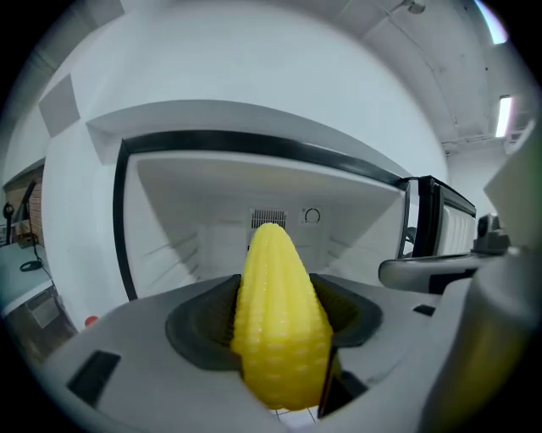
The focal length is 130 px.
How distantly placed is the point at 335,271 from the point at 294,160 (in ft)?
1.00

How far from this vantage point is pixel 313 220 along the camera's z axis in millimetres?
342

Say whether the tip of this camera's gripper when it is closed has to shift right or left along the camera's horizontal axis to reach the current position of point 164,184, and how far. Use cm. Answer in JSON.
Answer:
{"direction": "left", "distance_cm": 14.6}

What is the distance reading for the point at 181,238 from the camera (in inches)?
7.76

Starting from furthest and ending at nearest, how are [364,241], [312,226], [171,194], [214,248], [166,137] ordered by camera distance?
[312,226] > [214,248] > [364,241] > [171,194] > [166,137]

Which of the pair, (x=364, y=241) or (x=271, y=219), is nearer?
(x=364, y=241)

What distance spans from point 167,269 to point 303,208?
12.52 inches

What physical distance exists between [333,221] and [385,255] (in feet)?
0.55

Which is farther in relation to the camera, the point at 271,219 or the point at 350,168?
the point at 271,219

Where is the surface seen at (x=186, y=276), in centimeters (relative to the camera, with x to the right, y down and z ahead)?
(-17.0, 12.2, 20.9)

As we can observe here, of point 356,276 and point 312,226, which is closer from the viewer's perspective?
point 356,276

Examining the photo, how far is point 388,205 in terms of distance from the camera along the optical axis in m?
0.17

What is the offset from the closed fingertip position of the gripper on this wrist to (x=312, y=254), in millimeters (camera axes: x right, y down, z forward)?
(104, 61, 237)

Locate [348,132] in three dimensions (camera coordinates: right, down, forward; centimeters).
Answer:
(28.7, -31.5, 39.3)

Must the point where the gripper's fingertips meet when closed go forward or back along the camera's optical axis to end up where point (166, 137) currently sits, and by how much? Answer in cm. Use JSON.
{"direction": "back", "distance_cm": 2.2}

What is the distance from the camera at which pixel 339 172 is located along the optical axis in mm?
123

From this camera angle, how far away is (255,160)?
0.349 feet

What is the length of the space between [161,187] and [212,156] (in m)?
0.09

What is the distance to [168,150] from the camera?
9.0cm

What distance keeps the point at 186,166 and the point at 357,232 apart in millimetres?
308

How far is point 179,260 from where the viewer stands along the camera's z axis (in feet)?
0.62

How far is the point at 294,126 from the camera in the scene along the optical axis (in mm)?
397

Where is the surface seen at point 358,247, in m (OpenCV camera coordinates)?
(0.180, 0.068, 0.235)

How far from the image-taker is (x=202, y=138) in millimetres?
95

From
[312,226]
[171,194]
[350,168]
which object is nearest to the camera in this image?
[350,168]

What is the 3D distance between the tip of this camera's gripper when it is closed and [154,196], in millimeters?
170

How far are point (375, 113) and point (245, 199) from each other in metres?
0.77
